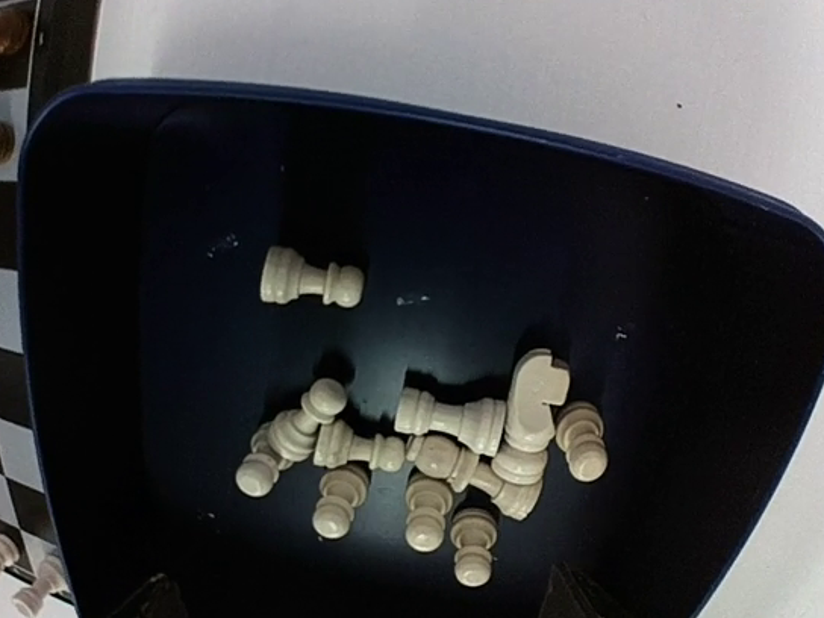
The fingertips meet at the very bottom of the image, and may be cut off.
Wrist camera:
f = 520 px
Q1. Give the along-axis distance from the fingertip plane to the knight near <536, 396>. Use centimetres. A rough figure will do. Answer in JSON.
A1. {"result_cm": 6}

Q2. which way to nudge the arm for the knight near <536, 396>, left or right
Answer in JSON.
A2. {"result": "right"}

